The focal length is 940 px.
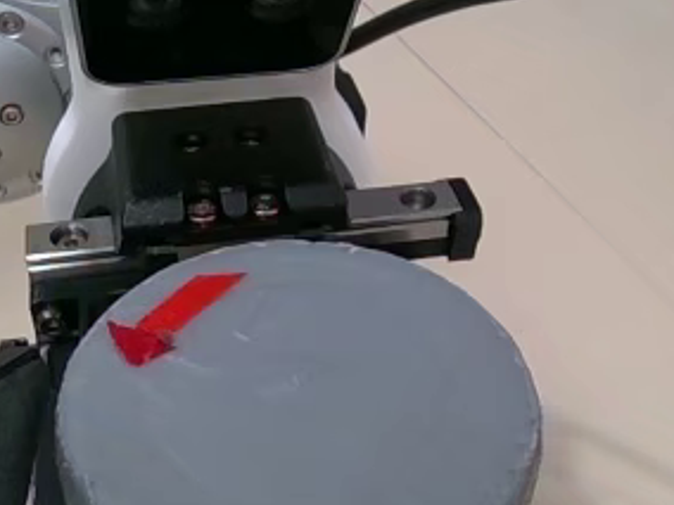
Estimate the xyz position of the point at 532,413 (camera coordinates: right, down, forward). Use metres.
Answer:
(0.018, 0.015, 0.089)

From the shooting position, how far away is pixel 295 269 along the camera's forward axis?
103 mm

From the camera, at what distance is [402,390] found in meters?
0.090

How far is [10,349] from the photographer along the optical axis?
94 mm

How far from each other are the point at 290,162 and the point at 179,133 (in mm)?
19

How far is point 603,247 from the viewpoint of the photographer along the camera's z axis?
1.502 feet

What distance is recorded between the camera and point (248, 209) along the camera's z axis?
0.459 feet

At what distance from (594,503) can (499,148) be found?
0.778ft

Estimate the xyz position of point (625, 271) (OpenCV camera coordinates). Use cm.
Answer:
(13.4, 0.9, 44.4)

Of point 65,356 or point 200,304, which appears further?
point 65,356

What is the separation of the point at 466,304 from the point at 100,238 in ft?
0.218

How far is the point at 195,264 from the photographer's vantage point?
0.339ft

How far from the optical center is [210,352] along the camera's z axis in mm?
92

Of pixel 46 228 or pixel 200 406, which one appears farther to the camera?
pixel 46 228

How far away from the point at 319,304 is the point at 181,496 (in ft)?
0.090

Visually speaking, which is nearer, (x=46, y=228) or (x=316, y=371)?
(x=316, y=371)

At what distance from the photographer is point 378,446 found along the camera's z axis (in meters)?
0.084

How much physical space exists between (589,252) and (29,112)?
12.47 inches

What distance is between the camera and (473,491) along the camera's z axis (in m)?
0.081

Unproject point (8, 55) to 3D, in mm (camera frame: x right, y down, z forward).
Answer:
(-67, -40, 190)
